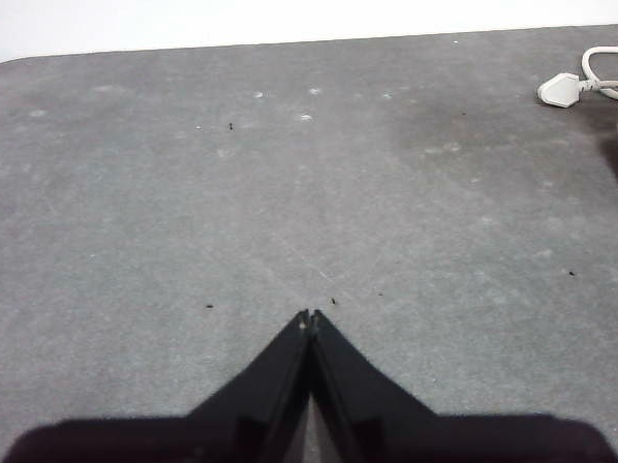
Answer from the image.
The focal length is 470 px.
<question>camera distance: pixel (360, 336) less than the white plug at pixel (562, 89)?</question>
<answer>yes</answer>
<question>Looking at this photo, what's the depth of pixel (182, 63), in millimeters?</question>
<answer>approximately 622 mm</answer>
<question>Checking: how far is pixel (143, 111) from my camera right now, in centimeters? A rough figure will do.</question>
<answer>approximately 50 cm</answer>
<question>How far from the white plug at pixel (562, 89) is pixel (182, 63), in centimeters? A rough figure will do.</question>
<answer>approximately 45 cm</answer>
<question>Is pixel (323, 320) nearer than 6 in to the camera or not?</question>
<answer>yes</answer>
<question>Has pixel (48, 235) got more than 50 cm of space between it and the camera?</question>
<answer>no</answer>
